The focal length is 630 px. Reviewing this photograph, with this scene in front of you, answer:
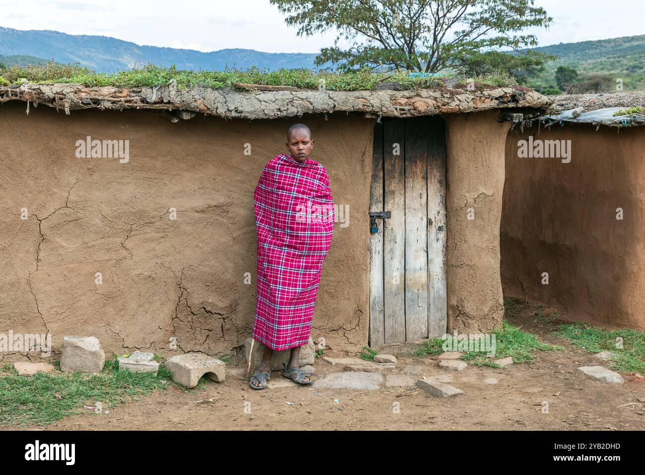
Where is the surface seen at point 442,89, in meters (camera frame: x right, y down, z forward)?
(1.06, -1.31, 5.54)

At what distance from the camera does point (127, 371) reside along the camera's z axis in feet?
15.9

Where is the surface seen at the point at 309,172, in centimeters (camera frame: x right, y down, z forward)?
(-10, -52, 498)

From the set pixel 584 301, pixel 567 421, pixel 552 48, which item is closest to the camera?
pixel 567 421

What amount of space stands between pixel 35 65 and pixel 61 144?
986mm

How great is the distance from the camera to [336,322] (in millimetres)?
5652

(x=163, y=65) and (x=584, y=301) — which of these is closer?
(x=163, y=65)

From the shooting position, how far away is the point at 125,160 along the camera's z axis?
501cm

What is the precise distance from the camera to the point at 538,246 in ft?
25.9

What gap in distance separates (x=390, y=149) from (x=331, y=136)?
722mm

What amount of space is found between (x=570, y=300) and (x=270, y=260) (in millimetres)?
4137

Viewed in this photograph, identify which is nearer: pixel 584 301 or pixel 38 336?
pixel 38 336

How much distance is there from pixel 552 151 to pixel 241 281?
14.3 ft

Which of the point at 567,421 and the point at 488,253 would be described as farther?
the point at 488,253

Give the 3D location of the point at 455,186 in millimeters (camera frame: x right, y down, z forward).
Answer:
(1265, -483, 5941)

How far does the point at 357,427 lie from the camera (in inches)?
166

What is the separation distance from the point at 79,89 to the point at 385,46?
678 inches

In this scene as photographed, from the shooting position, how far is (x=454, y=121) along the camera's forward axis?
227 inches

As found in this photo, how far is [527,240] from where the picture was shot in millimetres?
8078

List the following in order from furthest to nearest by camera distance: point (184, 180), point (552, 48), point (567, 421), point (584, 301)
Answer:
point (552, 48)
point (584, 301)
point (184, 180)
point (567, 421)

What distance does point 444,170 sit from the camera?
608 centimetres

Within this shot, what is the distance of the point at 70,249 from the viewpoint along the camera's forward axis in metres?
4.97

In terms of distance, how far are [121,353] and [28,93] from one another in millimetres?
2129
